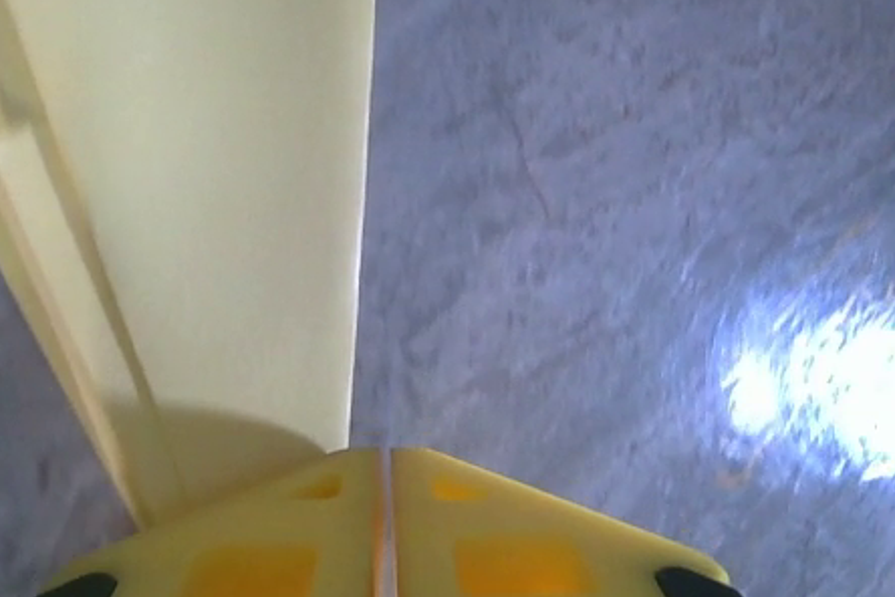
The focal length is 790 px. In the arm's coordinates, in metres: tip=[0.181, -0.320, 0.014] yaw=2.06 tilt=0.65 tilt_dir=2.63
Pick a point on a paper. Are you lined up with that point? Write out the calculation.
Paper: at (198, 73)
Where the gripper would land if lowered vertically: (368, 483)
Offset right in the image ≈ -0.021 m
Offset up in the image ≈ 0.048 m
Image right, in the arm's axes = (cos(yaw), sin(yaw)) = (cos(2.06), sin(2.06)) = (-0.470, 0.883)
Image up, in the arm's axes = (-sin(yaw), cos(yaw)) = (-0.883, -0.470)
Move = offset right · image right + offset up · image up = -0.021 · (-0.470, 0.883) + 0.048 · (-0.883, -0.470) = (-0.033, -0.041) m
New position = tip + move = (0.181, -0.320) + (-0.033, -0.041) = (0.148, -0.361) m
Length of the move = √((-0.033)² + (-0.041)²) = 0.053 m
Lined up (within 0.02 m)? 0.053 ≥ 0.02, so no
